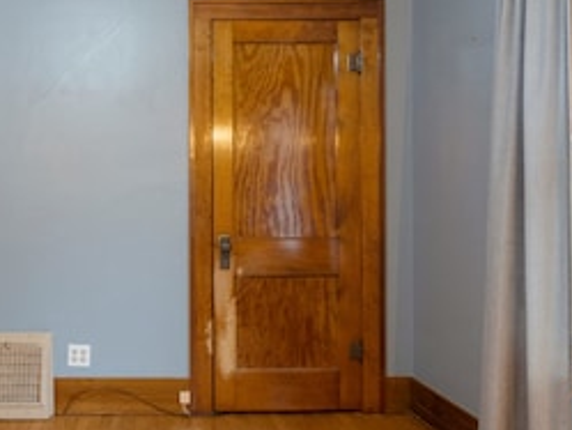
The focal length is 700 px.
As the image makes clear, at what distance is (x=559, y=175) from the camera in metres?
2.48

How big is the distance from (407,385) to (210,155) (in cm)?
159

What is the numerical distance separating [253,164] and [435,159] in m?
0.88

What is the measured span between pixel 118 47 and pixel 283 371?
6.24ft

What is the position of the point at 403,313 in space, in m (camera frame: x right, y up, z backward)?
(0.58, -0.52, -3.90)

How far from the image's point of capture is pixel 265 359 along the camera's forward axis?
3.72 meters

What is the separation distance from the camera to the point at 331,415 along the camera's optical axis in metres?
3.76

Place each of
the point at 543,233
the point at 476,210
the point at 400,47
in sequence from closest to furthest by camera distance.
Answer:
the point at 543,233 < the point at 476,210 < the point at 400,47

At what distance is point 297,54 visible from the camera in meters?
3.77

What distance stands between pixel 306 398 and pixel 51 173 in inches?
70.2

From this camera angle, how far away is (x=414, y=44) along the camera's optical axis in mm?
3890

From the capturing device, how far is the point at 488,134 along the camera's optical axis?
314cm

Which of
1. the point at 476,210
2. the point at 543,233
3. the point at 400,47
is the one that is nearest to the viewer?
the point at 543,233

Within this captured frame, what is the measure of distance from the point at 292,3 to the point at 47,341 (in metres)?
2.16

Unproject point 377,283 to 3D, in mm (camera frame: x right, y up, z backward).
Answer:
(447, -364, -3847)

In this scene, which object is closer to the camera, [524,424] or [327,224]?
[524,424]

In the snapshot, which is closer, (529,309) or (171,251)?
(529,309)

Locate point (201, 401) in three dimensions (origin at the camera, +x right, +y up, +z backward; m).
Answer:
(-0.45, -0.97, -3.63)

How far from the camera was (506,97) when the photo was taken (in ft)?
8.92

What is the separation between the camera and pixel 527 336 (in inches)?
101

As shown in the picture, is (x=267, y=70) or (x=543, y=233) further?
(x=267, y=70)

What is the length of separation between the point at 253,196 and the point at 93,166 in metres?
0.85

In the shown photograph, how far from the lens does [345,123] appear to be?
382 cm
